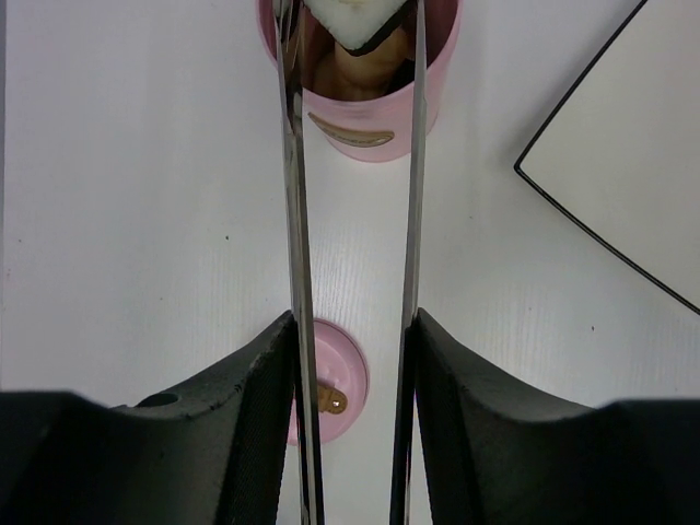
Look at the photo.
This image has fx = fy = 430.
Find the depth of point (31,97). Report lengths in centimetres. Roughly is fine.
About 40 cm from the camera.
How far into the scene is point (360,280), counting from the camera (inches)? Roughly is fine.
About 15 in from the camera.
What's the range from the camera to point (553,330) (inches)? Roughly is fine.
It's about 14 in away.
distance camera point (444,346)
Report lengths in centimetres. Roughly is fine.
11 cm from the camera.
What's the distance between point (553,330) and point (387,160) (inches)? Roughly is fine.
Just about 8 in.
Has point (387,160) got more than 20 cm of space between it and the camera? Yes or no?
Yes.
